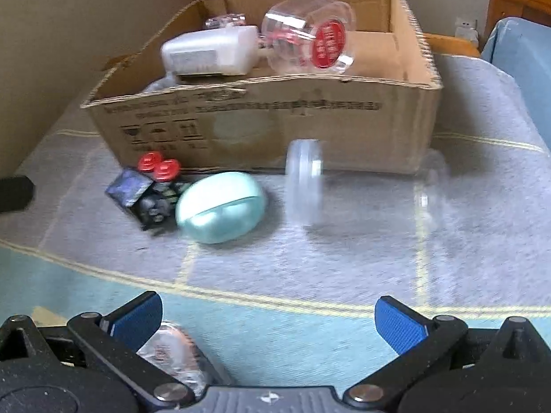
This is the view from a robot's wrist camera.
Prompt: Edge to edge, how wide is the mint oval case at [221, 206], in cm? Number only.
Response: 6.1

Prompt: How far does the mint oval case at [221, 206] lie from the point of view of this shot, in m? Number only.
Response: 0.207

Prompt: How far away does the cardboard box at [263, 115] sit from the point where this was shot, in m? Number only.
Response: 0.200

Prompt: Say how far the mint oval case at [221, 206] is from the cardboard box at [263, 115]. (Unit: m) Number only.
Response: 0.063

